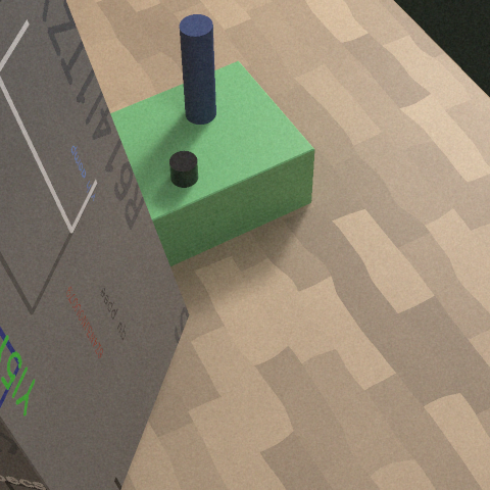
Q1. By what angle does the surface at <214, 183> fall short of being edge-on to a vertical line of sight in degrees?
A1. 90 deg

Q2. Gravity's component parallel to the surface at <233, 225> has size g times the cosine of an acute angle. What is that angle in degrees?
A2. 0 deg

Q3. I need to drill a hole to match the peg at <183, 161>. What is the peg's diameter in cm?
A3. 1.2 cm

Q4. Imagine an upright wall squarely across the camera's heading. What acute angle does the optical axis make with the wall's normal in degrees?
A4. 52 deg

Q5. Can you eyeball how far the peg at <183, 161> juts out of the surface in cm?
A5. 1.0 cm

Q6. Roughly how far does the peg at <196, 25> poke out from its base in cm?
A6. 5.0 cm

